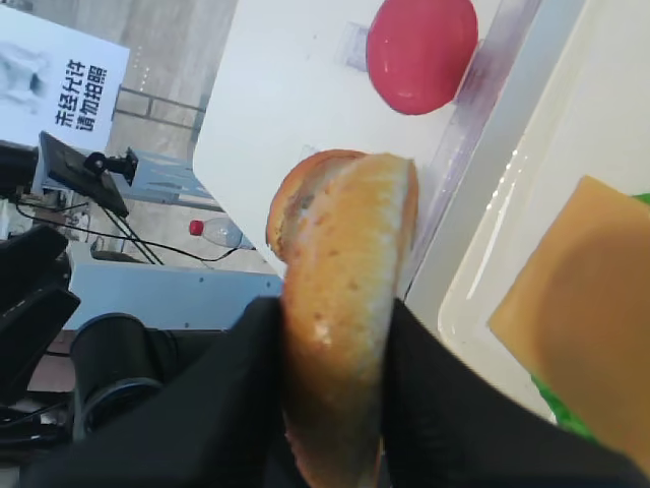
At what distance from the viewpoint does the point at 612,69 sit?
25.8cm

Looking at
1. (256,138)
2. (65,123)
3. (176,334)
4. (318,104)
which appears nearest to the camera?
(176,334)

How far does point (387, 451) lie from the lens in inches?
4.18

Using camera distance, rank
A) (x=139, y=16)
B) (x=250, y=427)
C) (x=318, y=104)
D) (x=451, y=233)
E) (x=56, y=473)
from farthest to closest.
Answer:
(x=139, y=16), (x=318, y=104), (x=451, y=233), (x=250, y=427), (x=56, y=473)

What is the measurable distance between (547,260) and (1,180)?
1.427 meters

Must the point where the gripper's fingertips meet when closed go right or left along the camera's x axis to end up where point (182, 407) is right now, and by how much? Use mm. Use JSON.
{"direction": "left", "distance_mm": 20}

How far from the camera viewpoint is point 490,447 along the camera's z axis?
60 mm

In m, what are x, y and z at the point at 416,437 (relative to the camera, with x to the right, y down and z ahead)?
(0.014, 0.032, 0.076)

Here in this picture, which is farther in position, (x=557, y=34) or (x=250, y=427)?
(x=557, y=34)

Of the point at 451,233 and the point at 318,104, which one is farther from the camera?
the point at 318,104

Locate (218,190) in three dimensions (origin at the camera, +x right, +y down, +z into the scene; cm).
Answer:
(-13.6, -4.7, 61.7)

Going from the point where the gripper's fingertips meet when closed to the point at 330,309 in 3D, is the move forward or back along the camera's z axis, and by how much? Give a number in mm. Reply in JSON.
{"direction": "back", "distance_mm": 21}

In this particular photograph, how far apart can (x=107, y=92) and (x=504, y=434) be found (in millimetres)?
2787

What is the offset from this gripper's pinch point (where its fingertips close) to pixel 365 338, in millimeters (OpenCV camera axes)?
(8, -3, -22)

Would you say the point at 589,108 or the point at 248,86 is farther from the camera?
the point at 248,86

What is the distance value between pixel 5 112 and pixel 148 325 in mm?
1937

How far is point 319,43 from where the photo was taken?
48.3 centimetres

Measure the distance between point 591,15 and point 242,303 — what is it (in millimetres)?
889

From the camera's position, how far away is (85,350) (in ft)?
1.320

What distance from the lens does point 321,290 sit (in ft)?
0.340

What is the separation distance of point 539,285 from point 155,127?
2954mm

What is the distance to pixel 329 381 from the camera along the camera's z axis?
101 mm

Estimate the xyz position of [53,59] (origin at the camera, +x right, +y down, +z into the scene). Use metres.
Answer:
(-1.281, -0.788, 2.332)

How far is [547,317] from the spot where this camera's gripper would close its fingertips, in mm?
132

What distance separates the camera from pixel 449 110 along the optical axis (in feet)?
1.083

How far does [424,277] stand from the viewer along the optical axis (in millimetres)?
310

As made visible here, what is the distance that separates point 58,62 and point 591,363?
268.1cm
